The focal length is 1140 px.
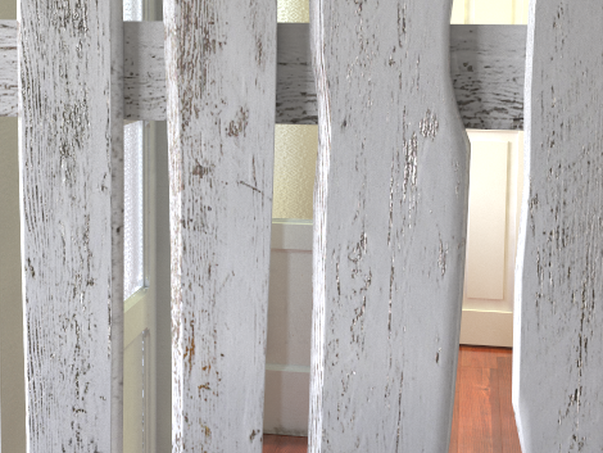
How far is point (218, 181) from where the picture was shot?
1.34 m

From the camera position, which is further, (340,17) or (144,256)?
(144,256)

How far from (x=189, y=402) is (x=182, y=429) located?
0.04 metres

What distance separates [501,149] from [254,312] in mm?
3508

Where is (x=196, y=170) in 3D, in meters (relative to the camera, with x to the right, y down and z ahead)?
(-0.12, -0.07, 1.34)

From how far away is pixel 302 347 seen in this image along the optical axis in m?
3.82

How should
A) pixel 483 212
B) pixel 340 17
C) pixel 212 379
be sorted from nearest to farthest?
pixel 340 17 → pixel 212 379 → pixel 483 212

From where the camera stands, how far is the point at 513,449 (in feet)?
12.4

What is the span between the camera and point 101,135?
1350 millimetres

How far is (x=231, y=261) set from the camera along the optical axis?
53.3 inches

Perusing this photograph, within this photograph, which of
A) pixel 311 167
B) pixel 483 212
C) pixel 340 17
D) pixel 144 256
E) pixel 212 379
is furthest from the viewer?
pixel 483 212

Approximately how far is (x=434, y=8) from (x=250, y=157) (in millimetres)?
271

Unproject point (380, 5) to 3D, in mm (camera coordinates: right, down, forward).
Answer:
(89, -249, 1273)

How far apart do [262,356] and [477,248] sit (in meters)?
3.54

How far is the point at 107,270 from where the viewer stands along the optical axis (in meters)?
1.38

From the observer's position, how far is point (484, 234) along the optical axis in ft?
15.8

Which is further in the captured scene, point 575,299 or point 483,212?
point 483,212

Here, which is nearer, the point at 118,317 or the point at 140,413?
the point at 118,317

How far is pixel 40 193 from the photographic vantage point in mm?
1375

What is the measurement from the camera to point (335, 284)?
1.34 metres

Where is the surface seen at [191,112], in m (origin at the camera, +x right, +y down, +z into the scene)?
(-0.13, -0.13, 1.33)

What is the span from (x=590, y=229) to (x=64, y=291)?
0.63 metres

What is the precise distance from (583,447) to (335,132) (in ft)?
1.49
